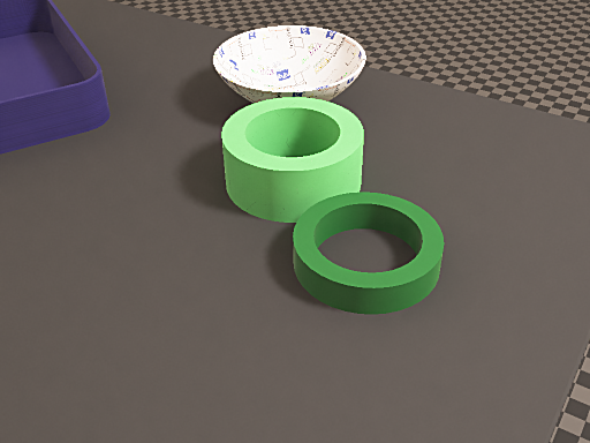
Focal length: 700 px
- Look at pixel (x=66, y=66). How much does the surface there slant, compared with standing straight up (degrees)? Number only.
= 89
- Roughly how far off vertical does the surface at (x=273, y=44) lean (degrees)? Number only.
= 38
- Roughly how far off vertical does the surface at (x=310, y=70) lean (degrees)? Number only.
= 49
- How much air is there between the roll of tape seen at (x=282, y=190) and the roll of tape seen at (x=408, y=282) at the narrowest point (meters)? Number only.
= 0.007
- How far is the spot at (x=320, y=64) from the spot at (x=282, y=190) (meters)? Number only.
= 0.235
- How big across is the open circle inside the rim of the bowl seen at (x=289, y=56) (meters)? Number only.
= 0.138
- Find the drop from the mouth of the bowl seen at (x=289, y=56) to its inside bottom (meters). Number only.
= 0.044
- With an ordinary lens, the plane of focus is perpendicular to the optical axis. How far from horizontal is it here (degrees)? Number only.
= 52
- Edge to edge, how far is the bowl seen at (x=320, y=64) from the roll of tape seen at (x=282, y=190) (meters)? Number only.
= 0.010
